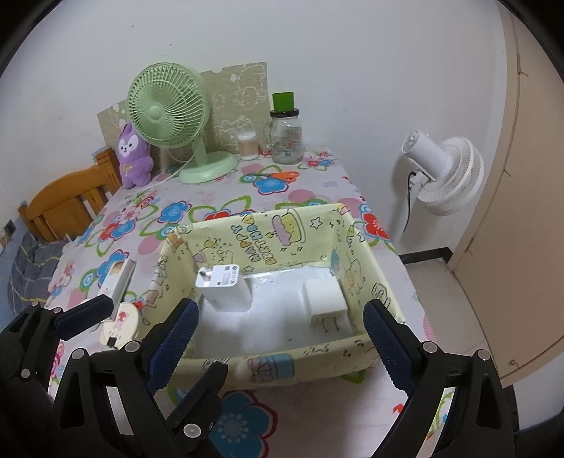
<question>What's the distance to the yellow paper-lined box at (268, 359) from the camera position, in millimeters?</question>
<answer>117 millimeters.</answer>
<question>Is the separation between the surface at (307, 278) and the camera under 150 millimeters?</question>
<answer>Nope.</answer>
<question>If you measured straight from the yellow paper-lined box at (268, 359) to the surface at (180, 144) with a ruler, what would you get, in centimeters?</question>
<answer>49.0 centimeters.</answer>
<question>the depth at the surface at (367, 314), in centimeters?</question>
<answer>10.2 centimeters.</answer>
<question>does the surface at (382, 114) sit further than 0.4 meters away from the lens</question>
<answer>Yep.</answer>
